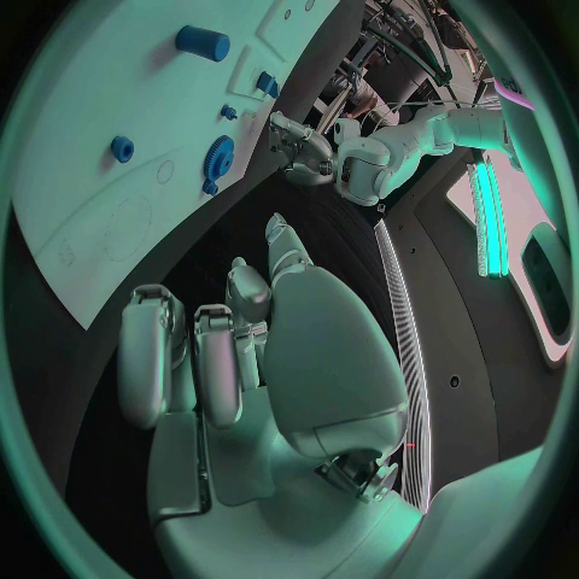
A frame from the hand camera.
<question>How far does the camera sit from point (419, 323)?
A. 2.0 m B. 1.3 m C. 2.9 m D. 4.4 m</question>
<answer>B</answer>
<question>Identify the one closer to the camera: point (217, 140) or point (409, 210).
A. point (217, 140) B. point (409, 210)</question>
<answer>A</answer>
<question>Distance of point (304, 217) from the lens?
A. 1.7 m B. 1.2 m</question>
<answer>B</answer>
<question>does point (364, 282) sit closer to the lens than point (389, 263) does
A. No B. Yes</question>
<answer>B</answer>
<question>Estimate how far point (217, 140) lies from point (389, 263) in the physical scene.
A. 1.2 m B. 2.4 m C. 4.8 m D. 9.9 m</question>
<answer>B</answer>
